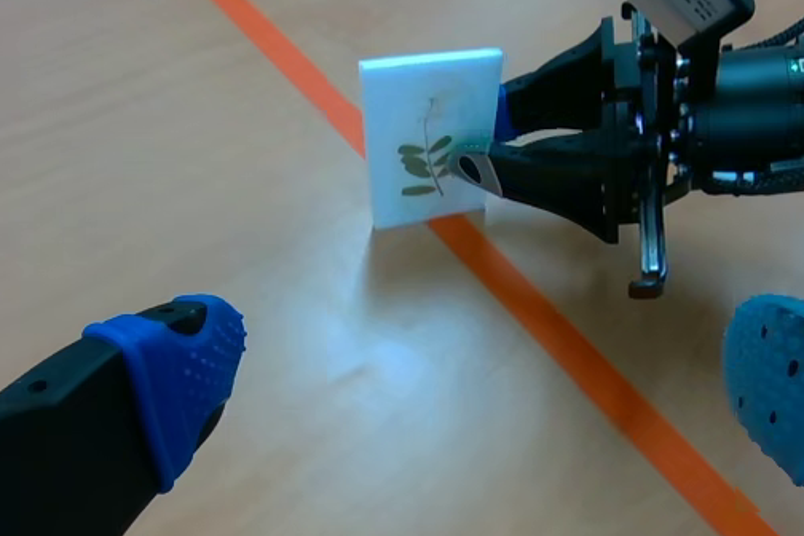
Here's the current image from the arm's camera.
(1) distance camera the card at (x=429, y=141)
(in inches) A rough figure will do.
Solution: The card at (x=429, y=141) sits about 11 inches away.
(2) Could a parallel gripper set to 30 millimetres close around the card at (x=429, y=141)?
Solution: Nope.
